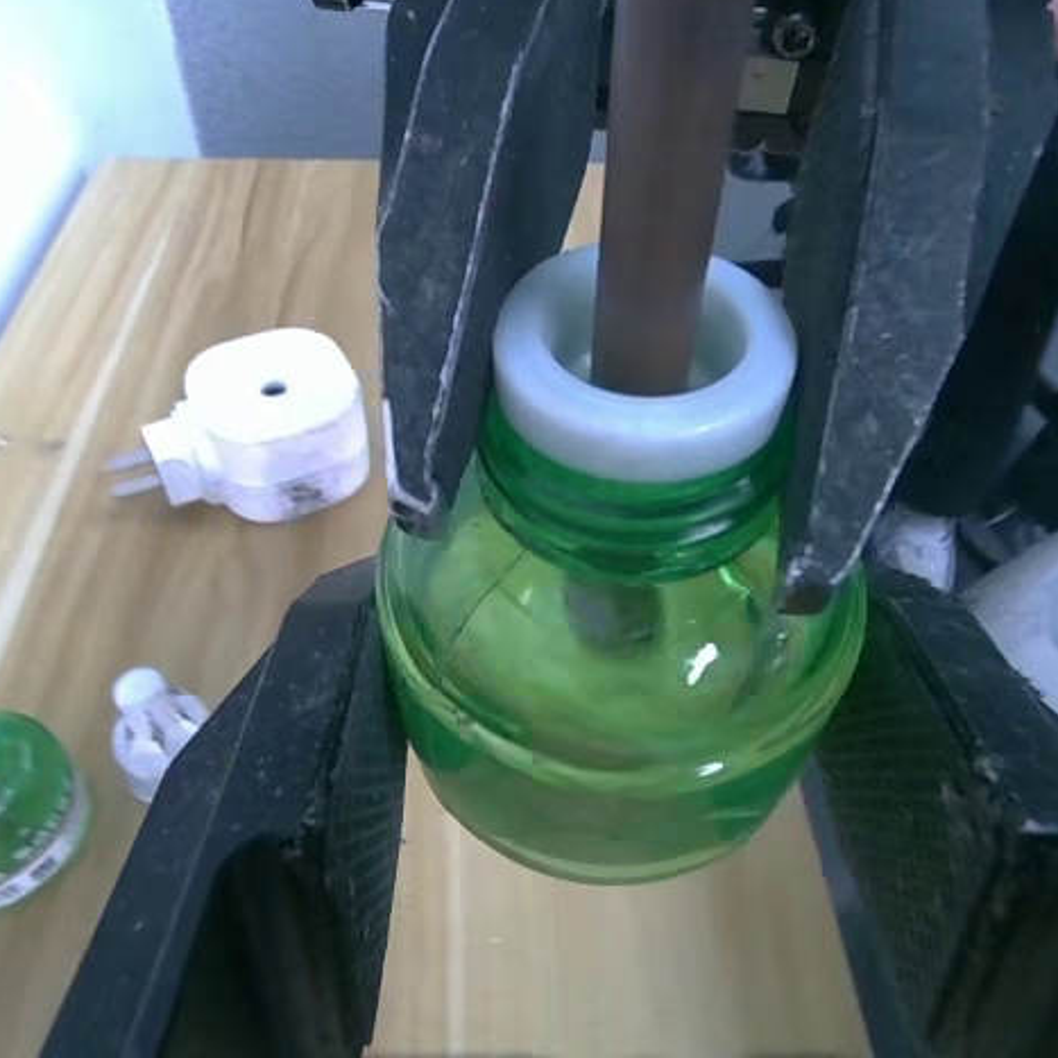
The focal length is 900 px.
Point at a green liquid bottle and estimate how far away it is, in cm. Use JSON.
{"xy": [619, 689], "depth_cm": 6.6}
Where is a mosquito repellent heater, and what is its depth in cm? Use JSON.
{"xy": [261, 424], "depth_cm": 28.3}
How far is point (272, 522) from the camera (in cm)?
31.0
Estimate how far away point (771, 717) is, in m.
0.069
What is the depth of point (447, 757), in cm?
7.4
